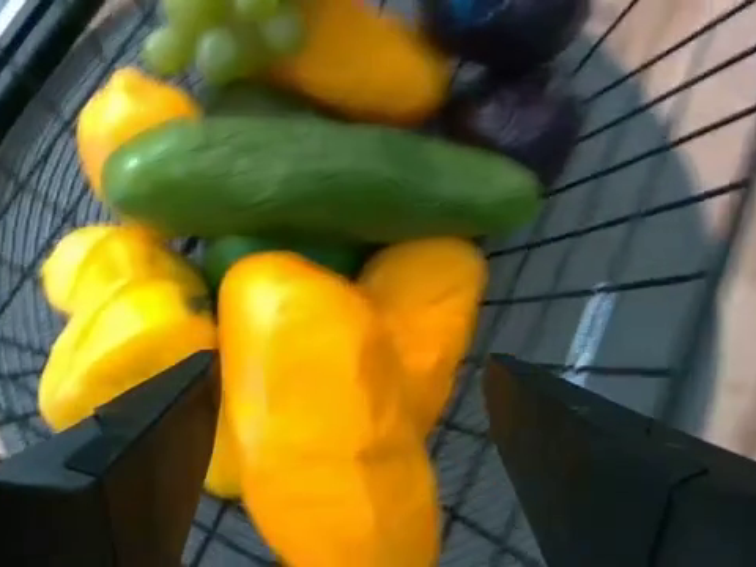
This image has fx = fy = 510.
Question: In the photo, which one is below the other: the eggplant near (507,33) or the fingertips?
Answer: The fingertips.

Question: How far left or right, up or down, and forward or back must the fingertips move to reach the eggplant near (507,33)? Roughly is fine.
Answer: Right 58 mm; up 79 mm; forward 105 mm.

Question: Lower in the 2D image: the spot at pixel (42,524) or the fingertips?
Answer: The spot at pixel (42,524).

